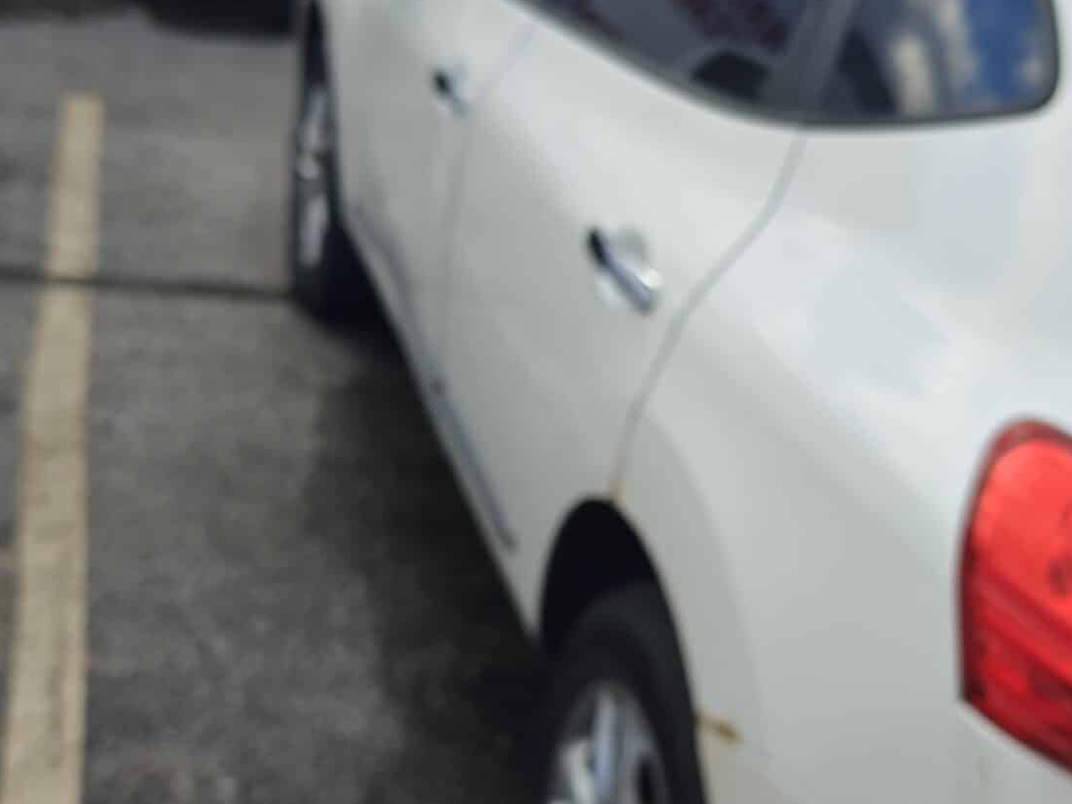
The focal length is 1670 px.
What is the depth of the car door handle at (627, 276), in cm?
195.5
